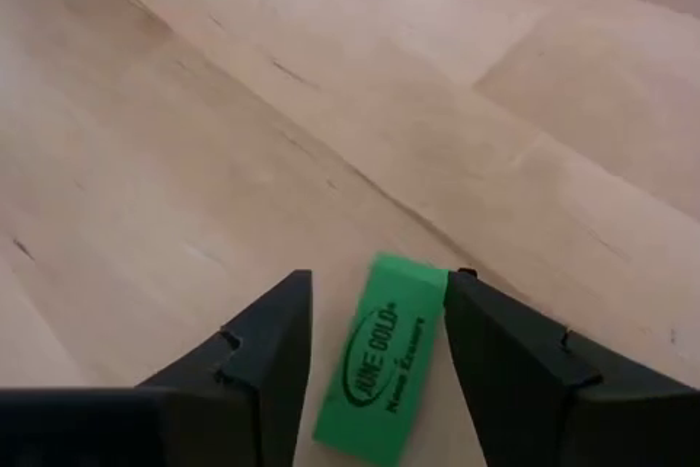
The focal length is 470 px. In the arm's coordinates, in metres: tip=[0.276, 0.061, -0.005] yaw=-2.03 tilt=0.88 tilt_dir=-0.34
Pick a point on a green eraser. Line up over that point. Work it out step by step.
Green eraser: at (382, 354)
Where the gripper would land: (387, 296)
Offset right in the image ≈ -0.002 m
Offset up in the image ≈ -0.014 m
Image right, in the arm's axes = (cos(yaw), sin(yaw)) = (cos(-2.03), sin(-2.03)) = (-0.443, -0.896)
Image up, in the arm's axes = (-sin(yaw), cos(yaw)) = (0.896, -0.443)
Move = offset right * image right + offset up * image up = -0.002 * (-0.443, -0.896) + (-0.014) * (0.896, -0.443) = (-0.012, 0.008) m
New position = tip + move = (0.276, 0.061) + (-0.012, 0.008) = (0.264, 0.069) m
Distance to move = sqrt((-0.012)^2 + 0.008^2) = 0.014 m
Lined up before the move (within 0.02 m)? 0.014 < 0.02, so yes
